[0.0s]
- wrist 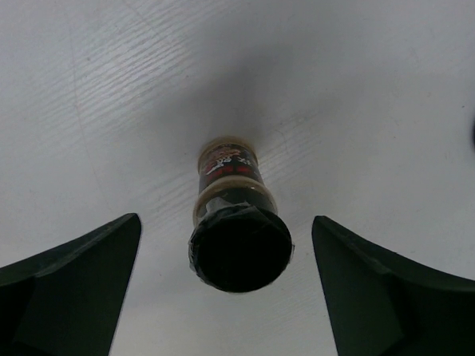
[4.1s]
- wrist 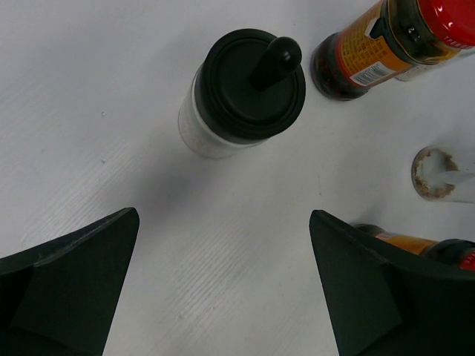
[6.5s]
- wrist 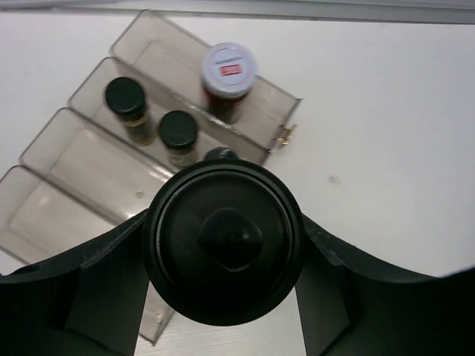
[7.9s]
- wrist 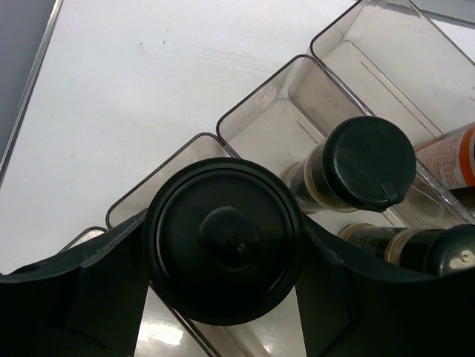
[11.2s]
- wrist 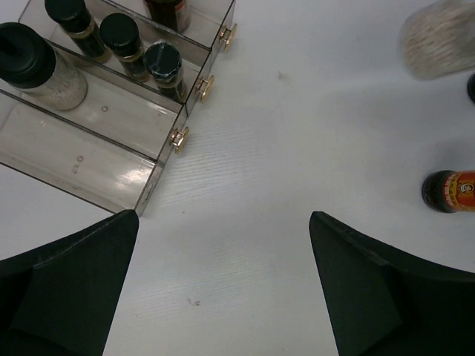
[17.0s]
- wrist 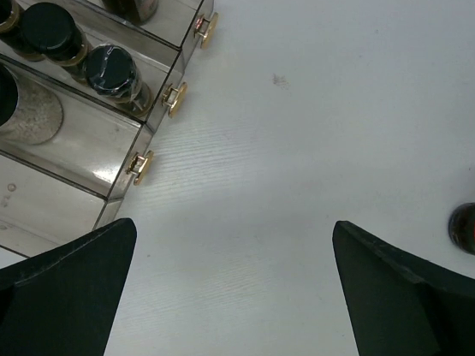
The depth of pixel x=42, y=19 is 26.7 cm.
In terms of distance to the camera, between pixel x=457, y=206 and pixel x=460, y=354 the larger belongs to pixel x=457, y=206.
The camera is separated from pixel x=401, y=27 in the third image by 47.3 cm.
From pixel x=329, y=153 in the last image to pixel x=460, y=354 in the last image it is 35.2 cm.
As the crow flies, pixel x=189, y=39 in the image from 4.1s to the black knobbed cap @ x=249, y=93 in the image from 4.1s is 13.9 cm.
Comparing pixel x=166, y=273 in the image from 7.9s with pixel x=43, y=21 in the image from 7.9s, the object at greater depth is pixel x=43, y=21 in the image from 7.9s.
